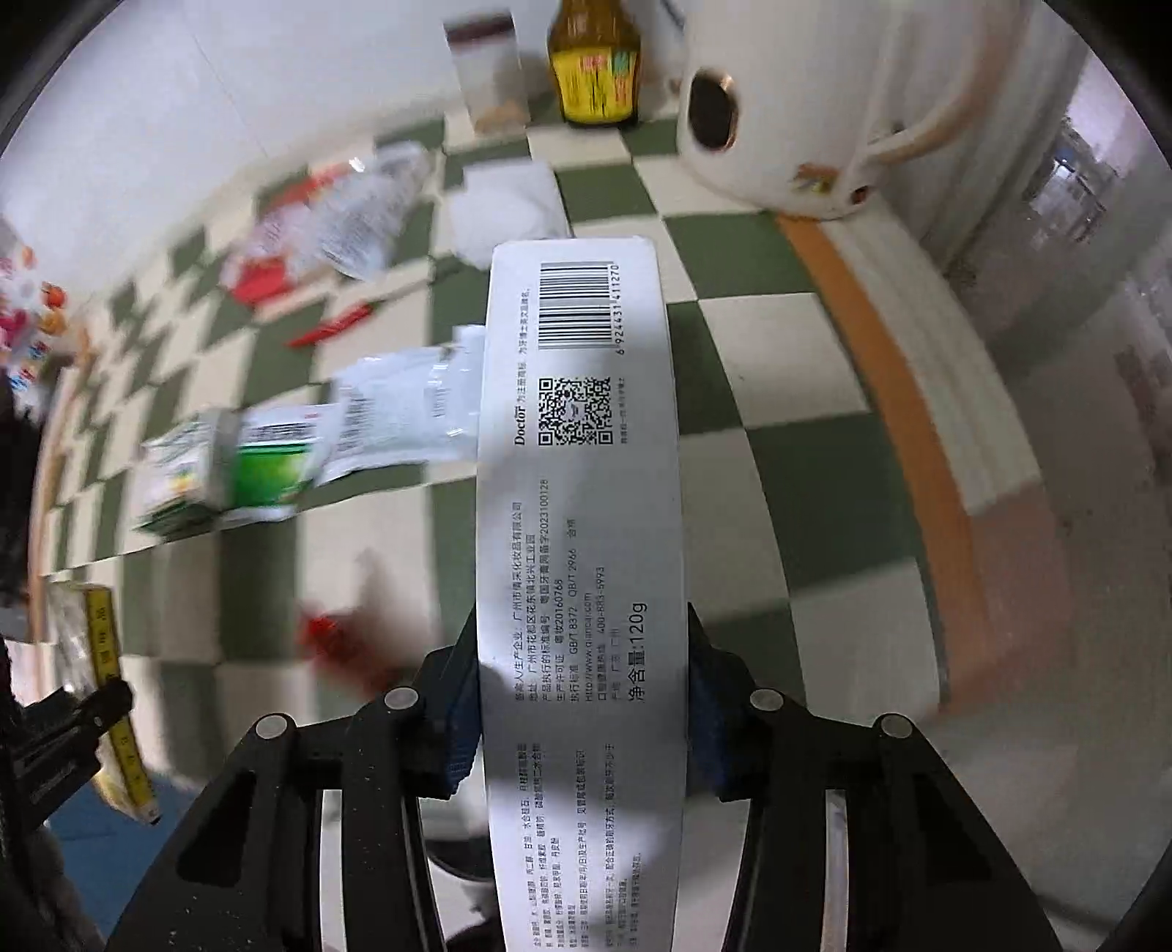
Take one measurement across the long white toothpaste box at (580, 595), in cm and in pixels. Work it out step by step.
Actual span ≈ 4.5 cm
Edges: (476, 598), (685, 593)
Span in the image = sqrt((685 - 476)^2 + (598 - 593)^2) = 209 px
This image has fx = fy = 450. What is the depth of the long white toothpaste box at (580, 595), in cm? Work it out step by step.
Depth = focal length * actual span / span in the image = 450 * 4.5 / 209 = 9.7 cm
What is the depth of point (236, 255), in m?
0.295
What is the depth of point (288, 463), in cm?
21.4
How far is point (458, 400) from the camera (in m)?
0.214
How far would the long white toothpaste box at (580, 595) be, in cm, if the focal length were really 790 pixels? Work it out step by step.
Depth = focal length * actual span / span in the image = 790 * 4.5 / 209 = 17.0 cm
